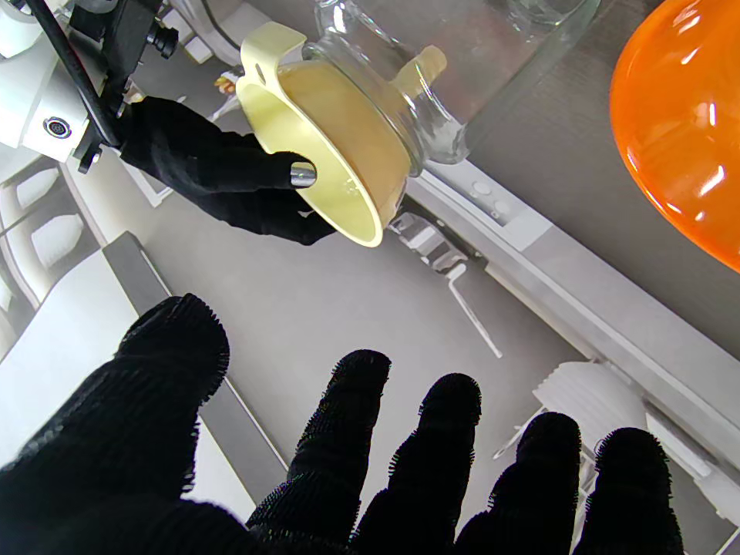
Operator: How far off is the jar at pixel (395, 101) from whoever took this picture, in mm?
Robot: I'd estimate 222mm.
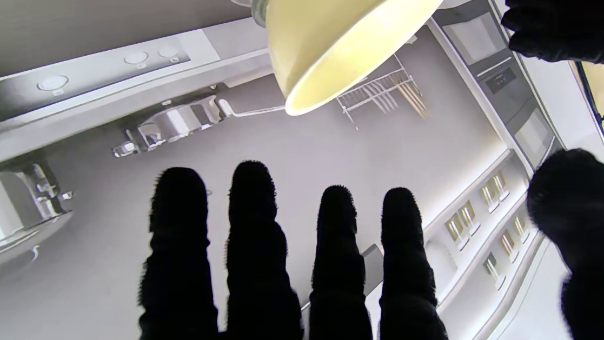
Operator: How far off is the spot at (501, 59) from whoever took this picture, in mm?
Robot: I'd estimate 837mm.
